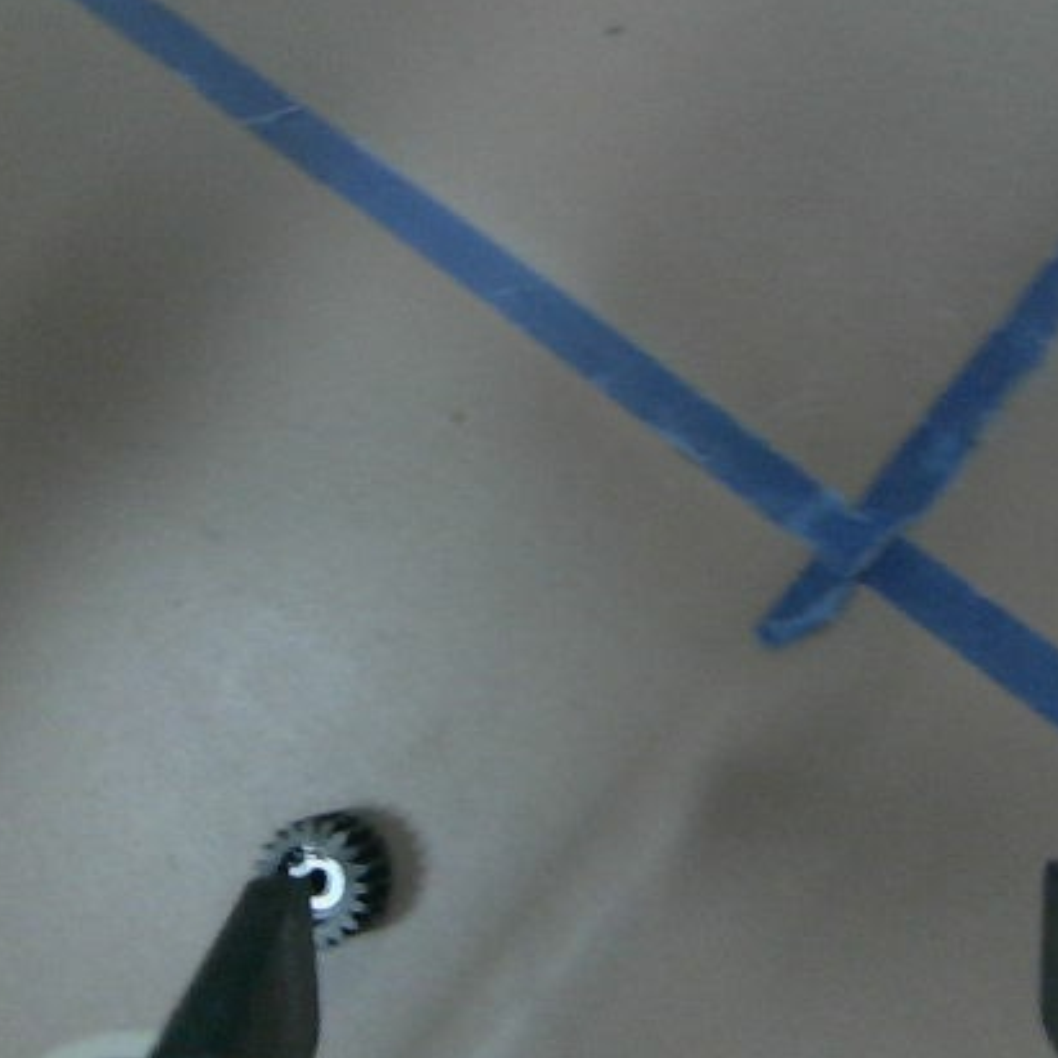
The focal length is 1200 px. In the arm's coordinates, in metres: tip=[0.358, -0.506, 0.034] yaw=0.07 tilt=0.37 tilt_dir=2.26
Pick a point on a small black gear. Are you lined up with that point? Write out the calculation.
Small black gear: pixel (333, 850)
Going straight down, the gripper lands at: (707, 856)
Gap right in the picture ~ -0.066 m
Gap up in the picture ~ 0.001 m
Picture right, in the arm's axes = (cos(yaw), sin(yaw)) = (cos(0.07), sin(0.07)) = (0.998, 0.070)
Picture up, in the arm's axes = (-sin(yaw), cos(yaw)) = (-0.070, 0.998)
Move = gap right * picture right + gap up * picture up = -0.066 * (0.998, 0.070) + 0.001 * (-0.070, 0.998) = (-0.066, -0.004) m
Target = tip + move = (0.358, -0.506) + (-0.066, -0.004) = (0.292, -0.510) m
Distance to move = sqrt((-0.066)**2 + (-0.004)**2) = 0.066 m
Lined up (within 0.02 m)? 0.066 >= 0.02, so no
